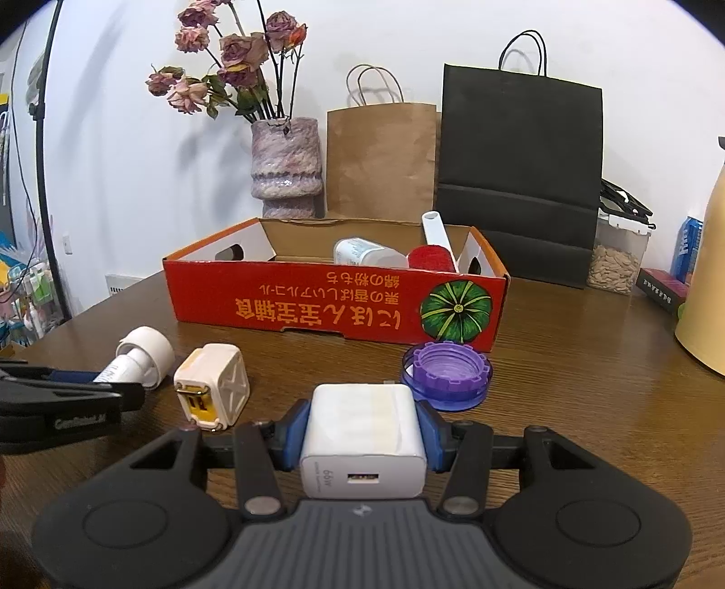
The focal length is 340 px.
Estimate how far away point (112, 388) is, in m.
0.147
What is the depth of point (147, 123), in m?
0.682
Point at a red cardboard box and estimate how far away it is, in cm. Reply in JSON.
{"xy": [270, 275], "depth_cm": 28.0}
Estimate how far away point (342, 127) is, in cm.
53.1
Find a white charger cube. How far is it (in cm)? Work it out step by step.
Position in the image: (363, 448)
Endpoints: (303, 441), (422, 441)
Size in pixels = 422 - 303 = 119 px
True size ≈ 3.9 cm
Depth = focal length * true size / size in pixels = 340 * 3.9 / 119 = 11.1 cm
